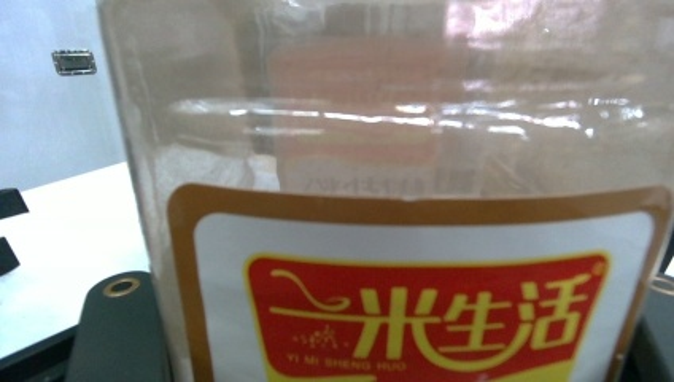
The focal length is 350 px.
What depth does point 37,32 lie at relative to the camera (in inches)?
56.36

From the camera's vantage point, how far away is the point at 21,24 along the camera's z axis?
54.79 inches

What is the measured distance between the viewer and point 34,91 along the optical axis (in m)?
1.467

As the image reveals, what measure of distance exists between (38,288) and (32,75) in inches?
64.71

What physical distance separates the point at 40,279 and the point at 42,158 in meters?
1.641

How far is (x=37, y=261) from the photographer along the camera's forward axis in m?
0.336

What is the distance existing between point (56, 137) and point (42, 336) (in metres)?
1.726

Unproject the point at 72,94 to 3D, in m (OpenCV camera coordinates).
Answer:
(-1.209, -0.445, 1.571)

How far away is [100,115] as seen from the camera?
1.680 m

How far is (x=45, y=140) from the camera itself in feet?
5.050

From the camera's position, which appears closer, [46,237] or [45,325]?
[45,325]

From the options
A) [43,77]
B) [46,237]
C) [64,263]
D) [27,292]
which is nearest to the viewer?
[27,292]

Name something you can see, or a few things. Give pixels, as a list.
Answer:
- label (414, 311)

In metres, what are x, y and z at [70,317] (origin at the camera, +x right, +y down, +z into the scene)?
(-0.210, 0.100, 0.271)

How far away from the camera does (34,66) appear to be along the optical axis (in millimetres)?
1447

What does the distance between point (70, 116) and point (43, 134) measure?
132 millimetres

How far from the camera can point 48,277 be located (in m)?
0.315

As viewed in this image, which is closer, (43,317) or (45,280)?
(43,317)
